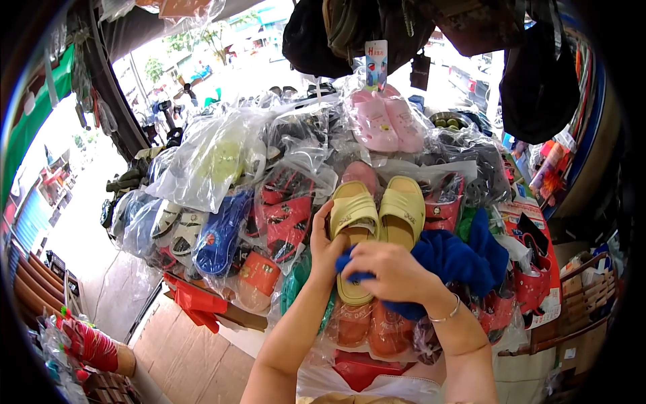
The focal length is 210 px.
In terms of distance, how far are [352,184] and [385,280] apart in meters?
0.237

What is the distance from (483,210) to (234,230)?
58.4cm

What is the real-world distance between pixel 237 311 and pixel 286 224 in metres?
0.554

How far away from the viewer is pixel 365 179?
0.498 metres

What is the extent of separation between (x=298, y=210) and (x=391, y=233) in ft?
0.668

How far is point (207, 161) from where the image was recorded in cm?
54.5

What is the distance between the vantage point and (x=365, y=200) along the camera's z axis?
15.28 inches

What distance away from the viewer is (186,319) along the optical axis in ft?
3.480

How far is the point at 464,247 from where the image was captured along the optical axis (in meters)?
0.296

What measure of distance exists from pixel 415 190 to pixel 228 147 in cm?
52.1

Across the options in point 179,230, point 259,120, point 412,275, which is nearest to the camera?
point 412,275

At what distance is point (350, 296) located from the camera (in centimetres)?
32.3

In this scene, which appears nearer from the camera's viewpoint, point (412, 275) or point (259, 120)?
point (412, 275)

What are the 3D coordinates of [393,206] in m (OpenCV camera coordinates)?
(0.141, 0.004, 0.364)

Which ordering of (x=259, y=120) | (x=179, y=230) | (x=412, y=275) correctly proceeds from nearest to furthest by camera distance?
(x=412, y=275), (x=179, y=230), (x=259, y=120)

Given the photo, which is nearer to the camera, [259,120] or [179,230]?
[179,230]

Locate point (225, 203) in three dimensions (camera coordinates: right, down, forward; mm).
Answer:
(-225, 0, 475)

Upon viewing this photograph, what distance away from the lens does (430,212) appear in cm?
38.7

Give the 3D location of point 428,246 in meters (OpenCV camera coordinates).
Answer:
(0.199, 0.075, 0.327)

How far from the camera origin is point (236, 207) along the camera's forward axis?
0.465 meters

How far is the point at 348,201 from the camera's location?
1.291 feet

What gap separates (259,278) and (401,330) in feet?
1.020
